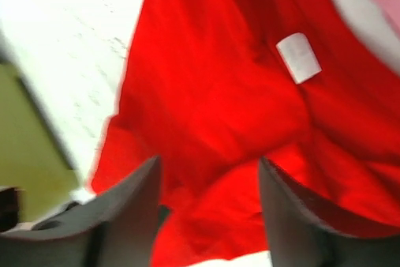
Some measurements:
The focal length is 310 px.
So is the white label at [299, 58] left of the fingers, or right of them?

Right.

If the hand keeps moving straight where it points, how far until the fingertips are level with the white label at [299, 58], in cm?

5.3 cm.

